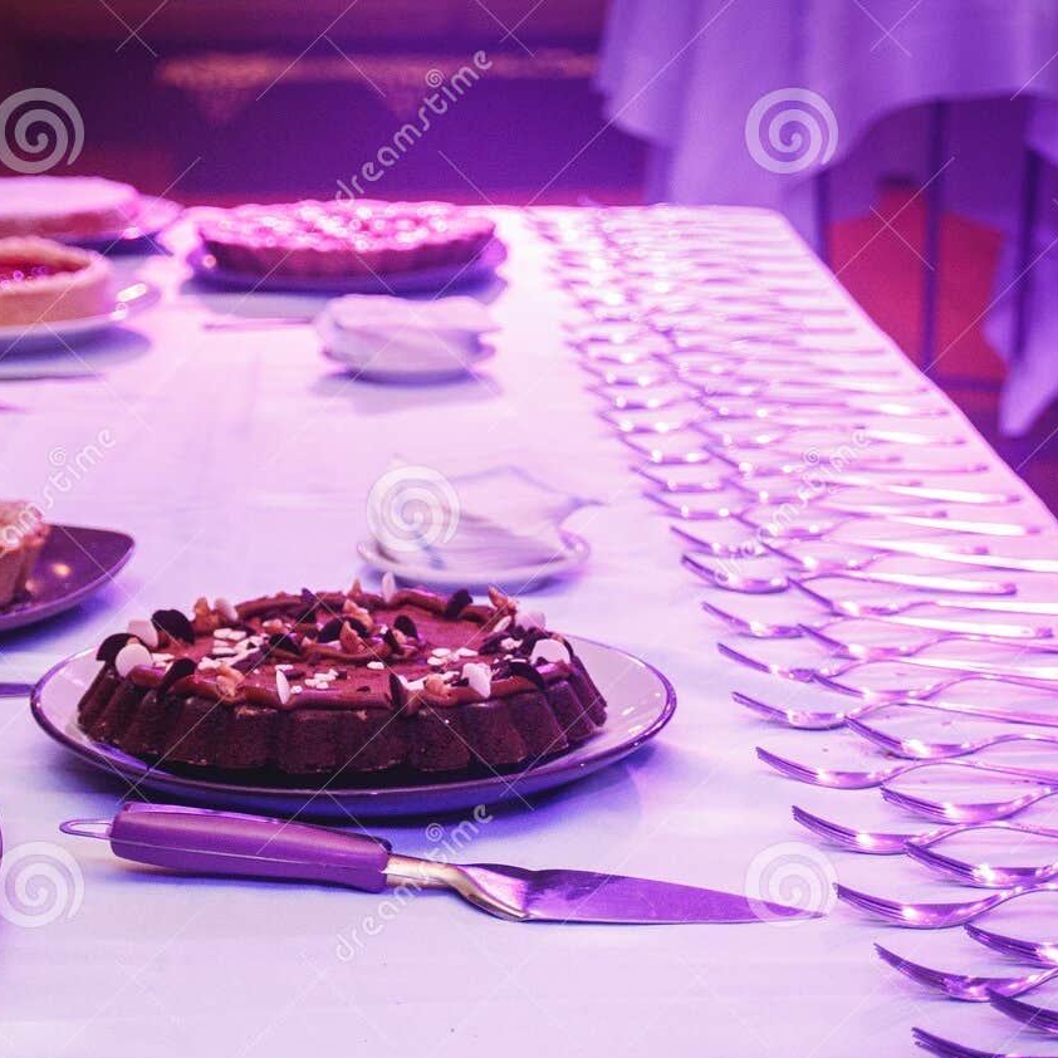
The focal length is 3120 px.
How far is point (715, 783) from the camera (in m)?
1.294
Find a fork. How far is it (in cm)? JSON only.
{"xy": [956, 674], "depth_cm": 139.6}
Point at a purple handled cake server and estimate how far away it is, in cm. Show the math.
Pixel: (397, 870)
Opposite edges: (65, 827), (814, 917)
Size in pixels = √((814 - 65)² + (917 - 827)²) = 754 px
True size ≈ 28.8 cm
Distance from the camera = focal length · true size / size in pixels = 3120 · 28.8 / 754 = 119.2 cm
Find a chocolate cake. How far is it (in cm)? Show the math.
Pixel: (342, 686)
Opposite edges: (88, 686), (594, 686)
Size in pixels = 594 - 88 = 506 px
True size ≈ 20.7 cm
Distance from the camera = focal length · true size / size in pixels = 3120 · 20.7 / 506 = 127.6 cm
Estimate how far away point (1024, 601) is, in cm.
149.0
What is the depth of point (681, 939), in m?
1.155
